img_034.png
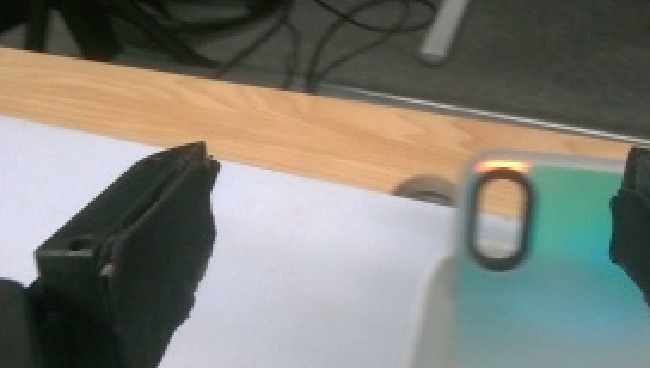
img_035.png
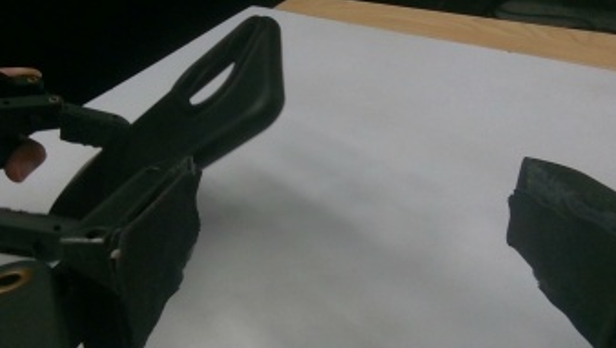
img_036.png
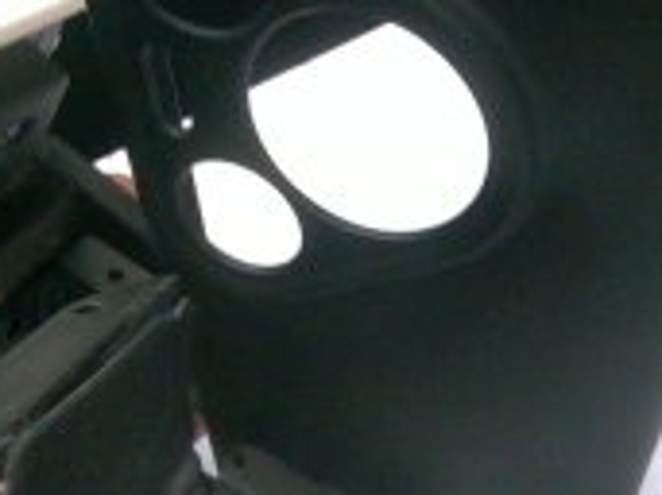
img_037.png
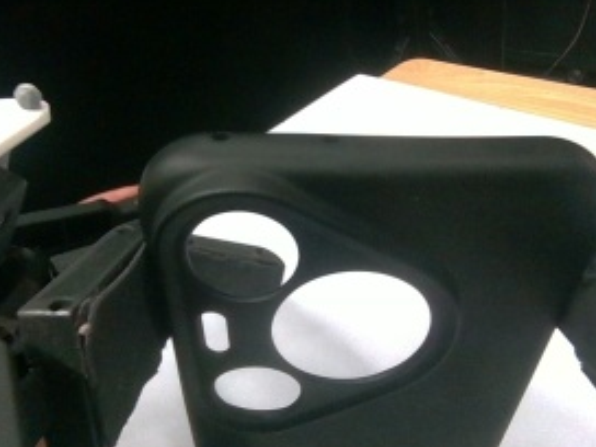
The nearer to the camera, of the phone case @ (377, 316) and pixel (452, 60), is the phone case @ (377, 316).
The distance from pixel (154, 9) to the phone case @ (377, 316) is 0.891 m.
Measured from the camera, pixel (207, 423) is 0.098 m away.
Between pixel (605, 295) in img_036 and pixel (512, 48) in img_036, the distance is 0.039 m.
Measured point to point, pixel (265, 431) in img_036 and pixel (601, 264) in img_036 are 0.076 m apart.
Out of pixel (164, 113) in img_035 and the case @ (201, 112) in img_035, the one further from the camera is pixel (164, 113) in img_035.
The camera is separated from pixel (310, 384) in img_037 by 0.092 m.
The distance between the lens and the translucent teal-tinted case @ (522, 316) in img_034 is 0.165 m.
